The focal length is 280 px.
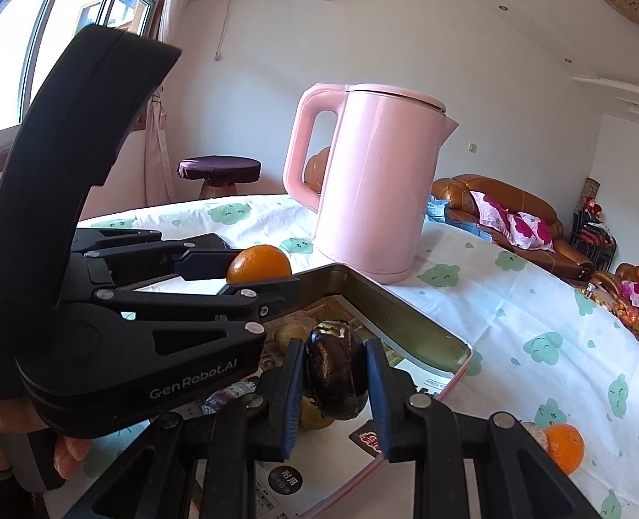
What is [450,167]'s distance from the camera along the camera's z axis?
8.152ft

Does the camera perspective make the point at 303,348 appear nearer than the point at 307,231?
Yes

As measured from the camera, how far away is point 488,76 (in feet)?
6.723

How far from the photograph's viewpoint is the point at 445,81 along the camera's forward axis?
208.1 centimetres

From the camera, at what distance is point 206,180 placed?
182.0 cm

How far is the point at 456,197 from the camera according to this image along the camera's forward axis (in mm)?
2218

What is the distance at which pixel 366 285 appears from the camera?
0.824 ft

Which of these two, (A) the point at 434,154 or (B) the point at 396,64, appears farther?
(B) the point at 396,64

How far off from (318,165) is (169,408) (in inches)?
73.48

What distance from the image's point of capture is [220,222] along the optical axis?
1.270 feet

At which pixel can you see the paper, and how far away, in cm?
(284, 485), 11.5 cm

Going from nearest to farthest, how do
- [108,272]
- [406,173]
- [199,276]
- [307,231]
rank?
[108,272] → [199,276] → [406,173] → [307,231]

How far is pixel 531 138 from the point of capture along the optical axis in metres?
2.379

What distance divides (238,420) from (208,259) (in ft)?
0.350

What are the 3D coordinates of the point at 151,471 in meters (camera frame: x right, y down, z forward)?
(-0.041, 0.049, 0.043)

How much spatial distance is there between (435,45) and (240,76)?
1785 millimetres

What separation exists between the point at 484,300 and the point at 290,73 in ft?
7.649

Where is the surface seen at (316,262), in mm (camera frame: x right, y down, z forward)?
(-4, 3, 359)
